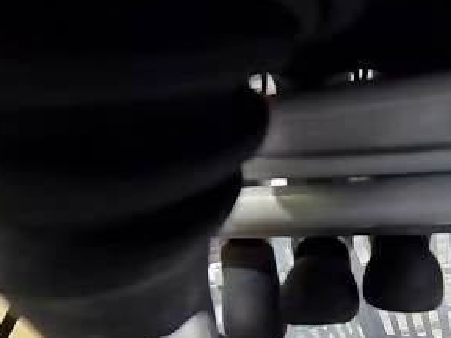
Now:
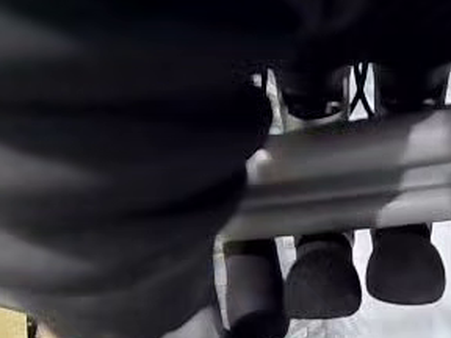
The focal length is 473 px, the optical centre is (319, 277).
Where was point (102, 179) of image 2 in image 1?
on the gripper
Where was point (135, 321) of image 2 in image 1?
on the gripper
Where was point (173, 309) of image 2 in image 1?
on the gripper
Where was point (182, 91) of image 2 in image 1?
on the gripper
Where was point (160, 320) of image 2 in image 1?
on the gripper
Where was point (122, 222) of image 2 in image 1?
on the gripper
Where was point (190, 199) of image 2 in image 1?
on the gripper
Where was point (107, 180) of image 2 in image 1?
on the gripper
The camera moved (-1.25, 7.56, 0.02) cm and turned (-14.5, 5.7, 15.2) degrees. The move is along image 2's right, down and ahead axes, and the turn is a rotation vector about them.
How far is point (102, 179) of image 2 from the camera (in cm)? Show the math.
Same point in image 1: it moves with the camera, so can't triangulate
Depth ≈ 4.8 cm
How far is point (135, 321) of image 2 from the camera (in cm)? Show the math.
Same point in image 1: it moves with the camera, so can't triangulate
Depth ≈ 6.8 cm
